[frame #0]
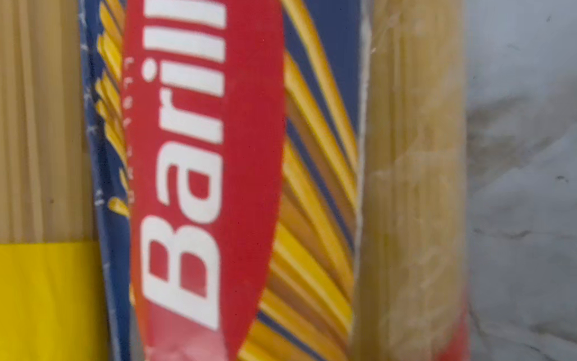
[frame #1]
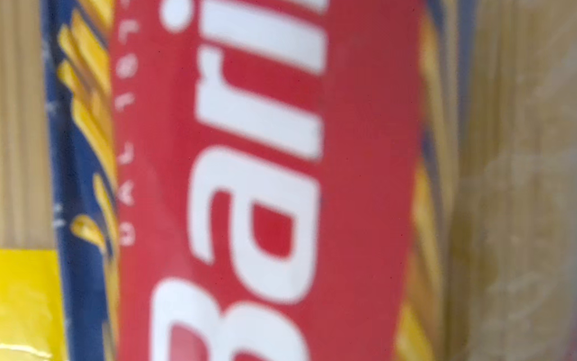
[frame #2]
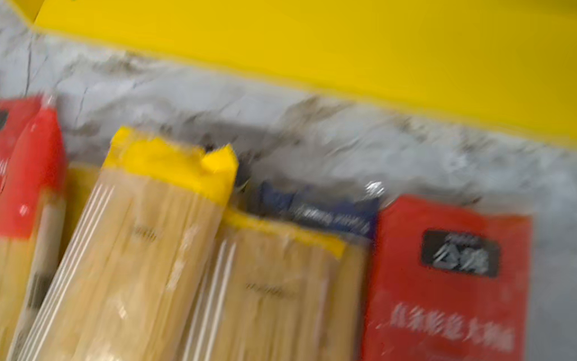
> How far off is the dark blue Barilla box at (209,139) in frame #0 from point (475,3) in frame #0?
That's roughly 12.8cm.
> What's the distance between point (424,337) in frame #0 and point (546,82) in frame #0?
~9.4cm
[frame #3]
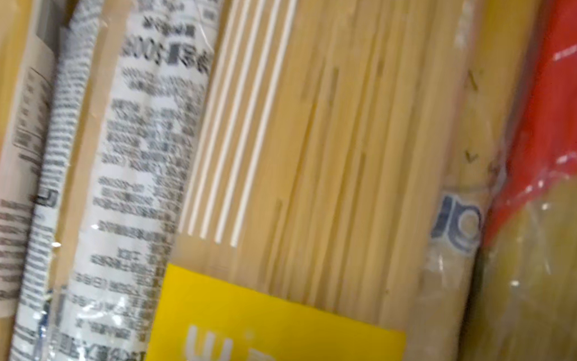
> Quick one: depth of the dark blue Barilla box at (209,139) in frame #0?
The dark blue Barilla box at (209,139) in frame #0 sits about 6.1cm away.
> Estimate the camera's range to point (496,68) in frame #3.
15.4cm.
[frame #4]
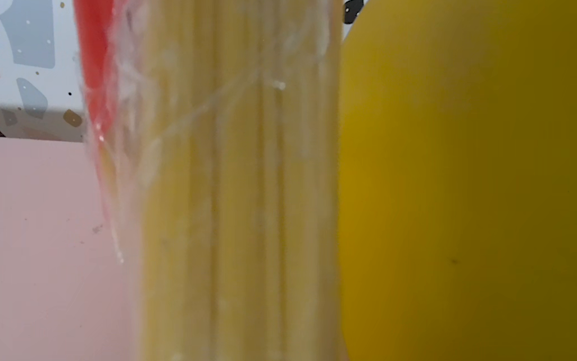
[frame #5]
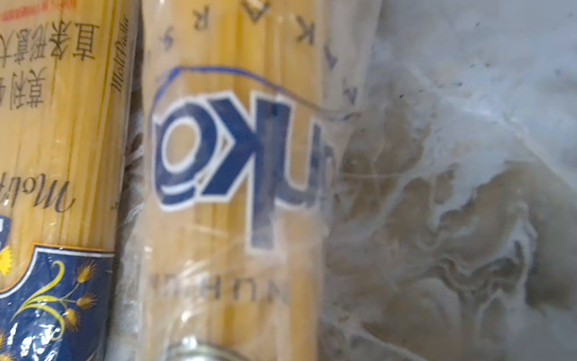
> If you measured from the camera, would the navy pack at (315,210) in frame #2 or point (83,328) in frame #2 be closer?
Point (83,328) in frame #2, it seems.
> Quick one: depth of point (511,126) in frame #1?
It's roughly 9.7cm from the lens.
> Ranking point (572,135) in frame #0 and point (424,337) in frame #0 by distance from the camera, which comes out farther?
Looks like point (572,135) in frame #0.
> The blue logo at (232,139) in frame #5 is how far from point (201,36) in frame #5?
Around 1.7cm.
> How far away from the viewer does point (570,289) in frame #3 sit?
The depth is 13.6cm.
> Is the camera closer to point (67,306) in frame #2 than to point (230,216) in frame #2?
yes
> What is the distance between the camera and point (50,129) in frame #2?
Depth: 21.3cm.
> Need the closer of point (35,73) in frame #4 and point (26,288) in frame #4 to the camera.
Point (26,288) in frame #4 is nearer.
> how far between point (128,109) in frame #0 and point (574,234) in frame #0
I'd say 15.0cm.
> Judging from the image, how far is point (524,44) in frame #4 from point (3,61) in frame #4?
My estimate is 39.7cm.
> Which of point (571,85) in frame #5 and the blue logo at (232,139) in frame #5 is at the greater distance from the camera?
The farther one is point (571,85) in frame #5.
